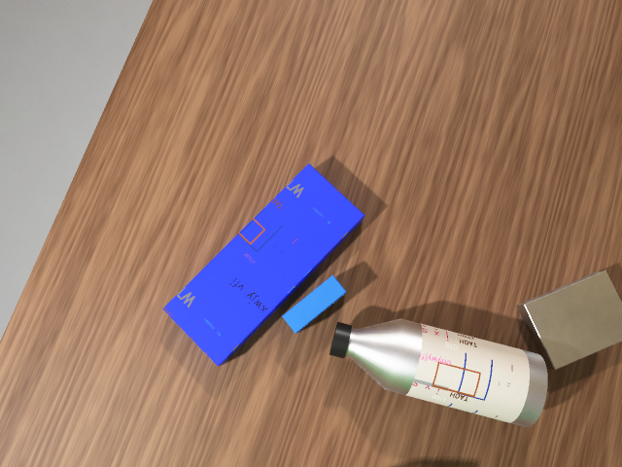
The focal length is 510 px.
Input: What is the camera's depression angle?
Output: 80°.
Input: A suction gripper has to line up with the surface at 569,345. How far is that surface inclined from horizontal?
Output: 0°.
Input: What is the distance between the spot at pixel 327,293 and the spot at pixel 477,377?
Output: 143 millimeters.
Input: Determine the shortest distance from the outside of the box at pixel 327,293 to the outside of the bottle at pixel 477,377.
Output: 15 millimeters.
